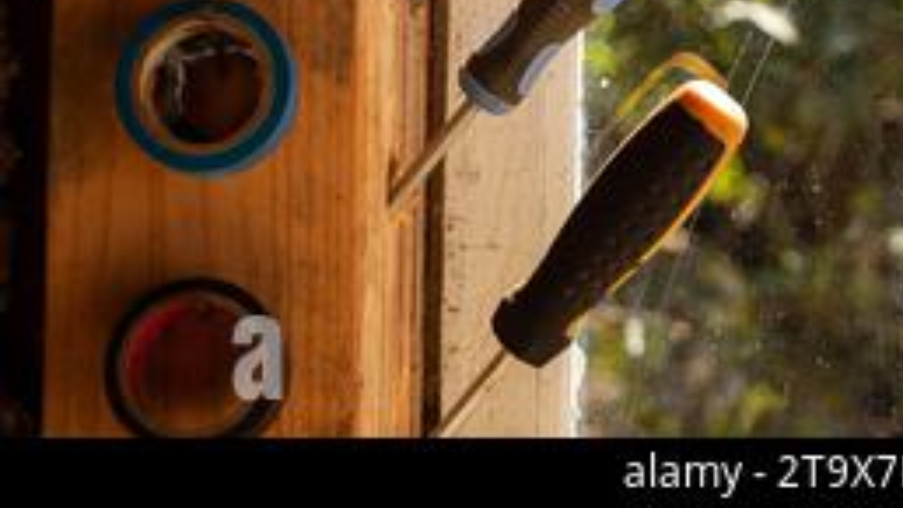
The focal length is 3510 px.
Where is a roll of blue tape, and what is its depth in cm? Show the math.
Location: (208, 85)
Edges: (120, 61), (292, 113)
Size in the image = sqrt((292 - 120)^2 + (113 - 61)^2) = 180 px
Physical size ≈ 6.6 cm
Distance from the camera = focal length * physical size / size in the image = 3510 * 6.6 / 180 = 128.7 cm
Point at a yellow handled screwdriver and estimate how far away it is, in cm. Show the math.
Location: (614, 229)
Edges: (439, 436), (729, 96)
Size in the image = sqrt((729 - 439)^2 + (436 - 96)^2) = 447 px
Physical size ≈ 16.6 cm
Distance from the camera = focal length * physical size / size in the image = 3510 * 16.6 / 447 = 130.3 cm
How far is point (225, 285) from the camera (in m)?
1.291
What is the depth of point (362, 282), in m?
1.307
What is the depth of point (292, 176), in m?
1.299
